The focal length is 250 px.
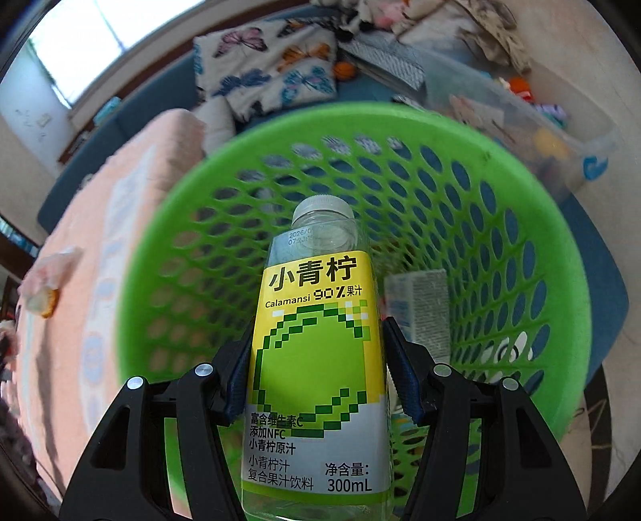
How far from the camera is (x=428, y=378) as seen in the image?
0.071 meters

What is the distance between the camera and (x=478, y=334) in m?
0.158

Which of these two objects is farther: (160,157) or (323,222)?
(160,157)

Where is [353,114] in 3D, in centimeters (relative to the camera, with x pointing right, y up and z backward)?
(2.0, 9.6, -14.4)

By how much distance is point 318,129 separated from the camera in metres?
0.156

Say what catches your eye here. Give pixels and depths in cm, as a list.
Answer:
- small carton (421, 309): 20.1 cm
- juice bottle (317, 353): 8.3 cm

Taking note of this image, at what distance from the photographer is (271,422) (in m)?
0.071

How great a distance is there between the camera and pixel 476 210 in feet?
0.455

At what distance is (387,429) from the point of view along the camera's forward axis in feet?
0.217

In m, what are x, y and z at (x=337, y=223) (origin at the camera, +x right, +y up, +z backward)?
(0.007, 0.017, -0.121)

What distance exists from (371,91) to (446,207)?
0.770m

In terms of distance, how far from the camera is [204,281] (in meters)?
0.186

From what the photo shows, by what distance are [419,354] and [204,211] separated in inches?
6.54

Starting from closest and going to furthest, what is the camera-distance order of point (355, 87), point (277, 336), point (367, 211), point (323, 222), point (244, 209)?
point (277, 336)
point (323, 222)
point (244, 209)
point (367, 211)
point (355, 87)

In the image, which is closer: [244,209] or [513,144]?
[244,209]

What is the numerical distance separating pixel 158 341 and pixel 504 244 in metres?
0.232

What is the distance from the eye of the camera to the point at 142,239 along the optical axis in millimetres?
138

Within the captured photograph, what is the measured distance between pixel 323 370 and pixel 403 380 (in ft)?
0.097
